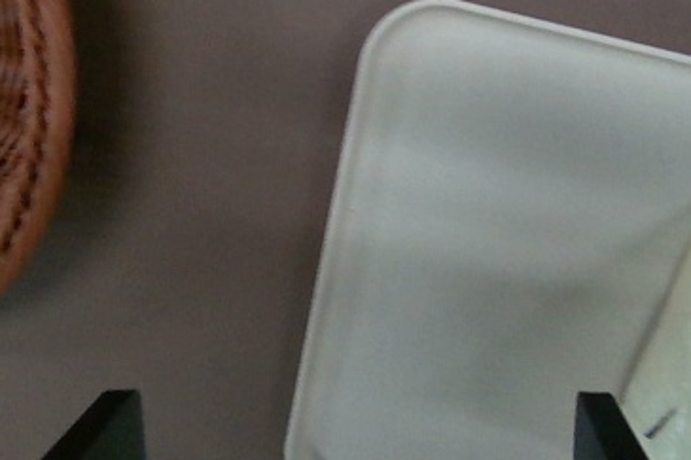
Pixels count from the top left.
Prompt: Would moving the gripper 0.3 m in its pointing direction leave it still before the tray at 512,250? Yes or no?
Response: no

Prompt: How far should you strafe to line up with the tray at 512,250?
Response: 0.055 m right

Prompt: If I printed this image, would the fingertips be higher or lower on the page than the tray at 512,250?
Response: lower

